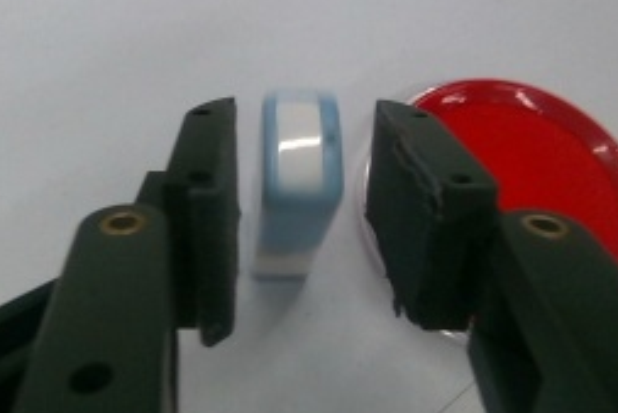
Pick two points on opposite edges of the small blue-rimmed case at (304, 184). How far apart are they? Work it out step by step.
True size ~ 1.5 cm
Edge pixels: (262, 182), (343, 187)
Size in pixels = sqrt((343 - 262)**2 + (187 - 182)**2) = 81 px
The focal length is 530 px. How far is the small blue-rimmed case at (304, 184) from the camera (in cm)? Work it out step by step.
Depth = focal length * true size / size in pixels = 530 * 1.5 / 81 = 9.8 cm
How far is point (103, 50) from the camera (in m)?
0.173
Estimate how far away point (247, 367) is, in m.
0.135
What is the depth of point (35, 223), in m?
0.147
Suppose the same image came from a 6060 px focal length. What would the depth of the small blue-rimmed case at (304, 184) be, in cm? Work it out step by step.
Depth = focal length * true size / size in pixels = 6060 * 1.5 / 81 = 112.2 cm
